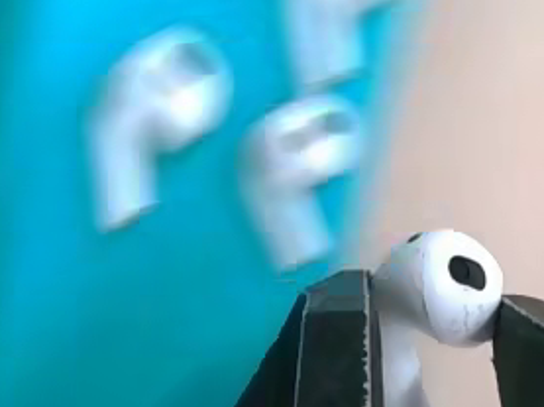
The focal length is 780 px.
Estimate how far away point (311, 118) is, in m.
0.142
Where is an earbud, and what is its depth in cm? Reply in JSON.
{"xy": [165, 95], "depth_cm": 13.1}
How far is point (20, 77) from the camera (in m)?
0.120
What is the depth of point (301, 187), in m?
0.143
